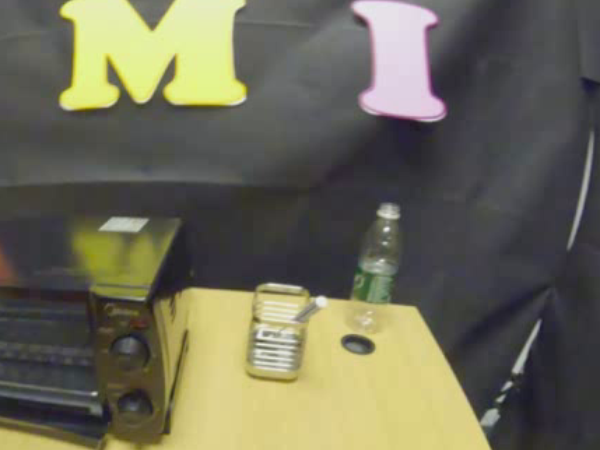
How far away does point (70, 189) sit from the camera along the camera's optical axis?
79.5 centimetres

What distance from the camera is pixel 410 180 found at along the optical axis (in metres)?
0.871

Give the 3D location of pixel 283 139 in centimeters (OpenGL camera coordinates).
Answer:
(-2.3, 18.4, -83.1)

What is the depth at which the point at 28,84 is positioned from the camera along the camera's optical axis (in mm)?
742

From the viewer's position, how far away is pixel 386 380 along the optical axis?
567 millimetres

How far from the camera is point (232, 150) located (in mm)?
826

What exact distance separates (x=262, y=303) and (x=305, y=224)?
303mm

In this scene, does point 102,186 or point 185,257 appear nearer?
point 185,257

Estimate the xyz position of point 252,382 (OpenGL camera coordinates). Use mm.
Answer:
(-56, -223, -530)

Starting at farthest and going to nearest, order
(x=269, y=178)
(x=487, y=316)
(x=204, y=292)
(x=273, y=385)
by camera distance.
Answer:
1. (x=487, y=316)
2. (x=269, y=178)
3. (x=204, y=292)
4. (x=273, y=385)

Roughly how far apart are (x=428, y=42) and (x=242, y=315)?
0.712m

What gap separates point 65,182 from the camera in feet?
2.594

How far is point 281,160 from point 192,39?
0.318 m

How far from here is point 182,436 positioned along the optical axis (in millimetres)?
418

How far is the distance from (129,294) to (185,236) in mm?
208

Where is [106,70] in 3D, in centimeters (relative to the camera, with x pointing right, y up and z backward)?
(-33.5, 36.4, -76.9)

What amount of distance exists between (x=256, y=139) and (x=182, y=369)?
19.57 inches

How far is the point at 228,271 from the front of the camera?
0.869 metres

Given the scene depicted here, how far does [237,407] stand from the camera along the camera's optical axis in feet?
1.573

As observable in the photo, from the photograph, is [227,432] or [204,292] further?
[204,292]

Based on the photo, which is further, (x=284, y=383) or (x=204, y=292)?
(x=204, y=292)

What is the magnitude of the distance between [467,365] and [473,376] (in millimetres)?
50

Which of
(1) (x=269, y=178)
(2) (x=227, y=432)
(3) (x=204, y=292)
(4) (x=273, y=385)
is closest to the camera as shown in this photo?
(2) (x=227, y=432)
